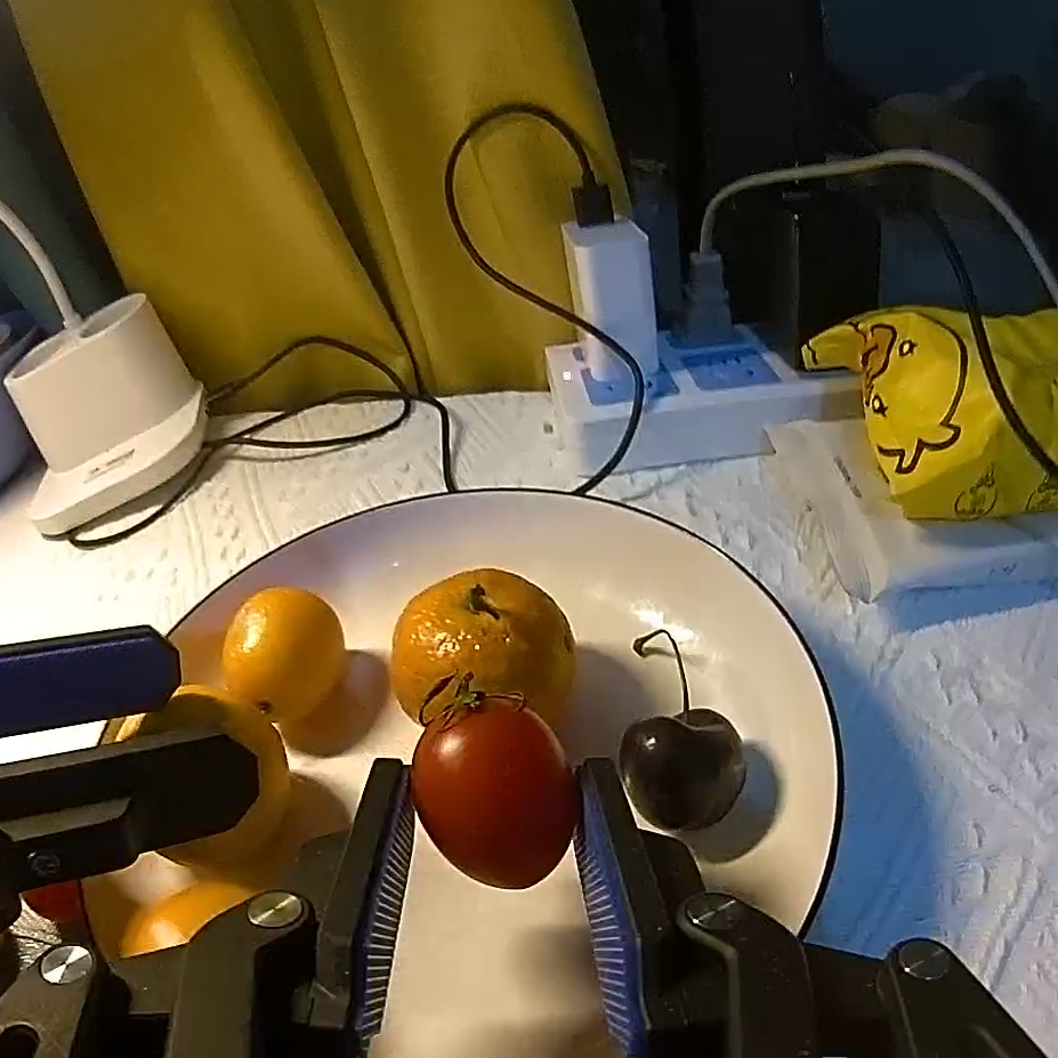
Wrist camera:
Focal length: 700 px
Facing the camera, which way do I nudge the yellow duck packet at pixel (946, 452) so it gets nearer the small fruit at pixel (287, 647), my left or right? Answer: right
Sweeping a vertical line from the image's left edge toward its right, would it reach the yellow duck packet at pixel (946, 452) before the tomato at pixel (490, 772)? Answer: no
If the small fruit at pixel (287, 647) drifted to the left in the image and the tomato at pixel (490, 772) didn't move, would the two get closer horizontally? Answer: no
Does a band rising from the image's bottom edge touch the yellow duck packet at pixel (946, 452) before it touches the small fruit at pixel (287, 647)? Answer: no
